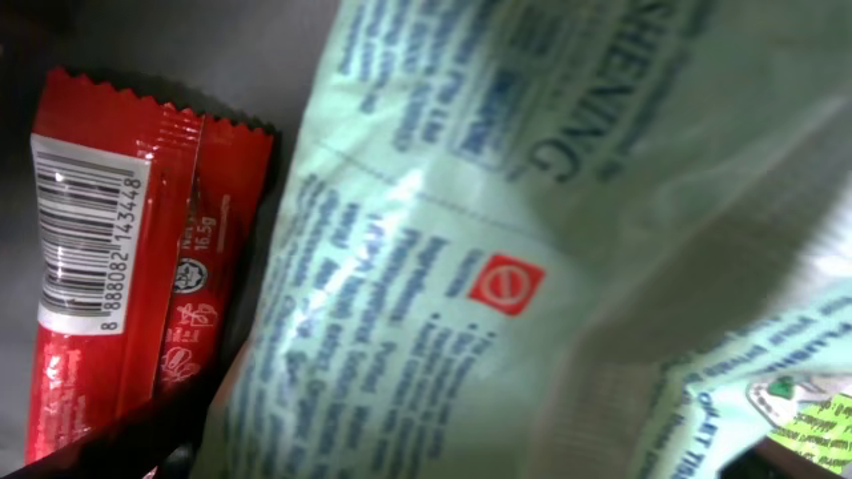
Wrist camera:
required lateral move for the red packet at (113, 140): Left
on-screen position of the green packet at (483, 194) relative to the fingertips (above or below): Above
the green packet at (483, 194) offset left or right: Right: 0.3 inches
